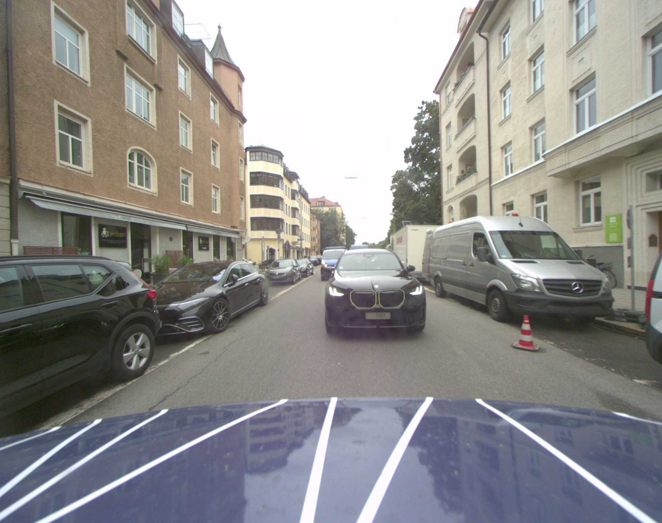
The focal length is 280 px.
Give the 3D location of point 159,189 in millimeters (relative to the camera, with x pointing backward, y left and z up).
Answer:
(-14685, 8877, 3713)

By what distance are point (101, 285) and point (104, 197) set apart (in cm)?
1035

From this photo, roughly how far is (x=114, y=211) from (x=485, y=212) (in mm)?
21458

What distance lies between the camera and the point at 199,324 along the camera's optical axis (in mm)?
5293

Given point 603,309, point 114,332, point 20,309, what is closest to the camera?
point 20,309

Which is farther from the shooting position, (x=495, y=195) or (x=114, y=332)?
(x=495, y=195)

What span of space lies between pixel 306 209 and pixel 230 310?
200ft

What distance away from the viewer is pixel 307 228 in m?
66.4

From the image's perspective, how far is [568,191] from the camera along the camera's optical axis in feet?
40.0

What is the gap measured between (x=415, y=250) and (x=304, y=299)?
6095 mm

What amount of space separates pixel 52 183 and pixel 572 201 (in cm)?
1980

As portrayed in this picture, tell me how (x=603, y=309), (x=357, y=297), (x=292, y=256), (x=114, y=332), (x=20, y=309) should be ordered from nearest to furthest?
1. (x=20, y=309)
2. (x=114, y=332)
3. (x=357, y=297)
4. (x=603, y=309)
5. (x=292, y=256)

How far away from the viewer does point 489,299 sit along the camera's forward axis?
656 cm

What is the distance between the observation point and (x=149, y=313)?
4.22 metres

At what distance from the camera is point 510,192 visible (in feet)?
54.4

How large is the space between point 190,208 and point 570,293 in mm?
18450

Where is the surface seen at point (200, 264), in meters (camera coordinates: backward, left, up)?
(-18.67, 8.54, -0.16)

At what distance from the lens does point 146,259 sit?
14460 mm

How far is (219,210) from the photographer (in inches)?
849

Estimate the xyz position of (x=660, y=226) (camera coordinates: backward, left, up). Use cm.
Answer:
(-893, -1063, 111)

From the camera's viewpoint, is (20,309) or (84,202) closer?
(20,309)

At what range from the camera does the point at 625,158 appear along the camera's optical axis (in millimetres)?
9321

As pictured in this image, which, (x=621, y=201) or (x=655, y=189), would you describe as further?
(x=621, y=201)
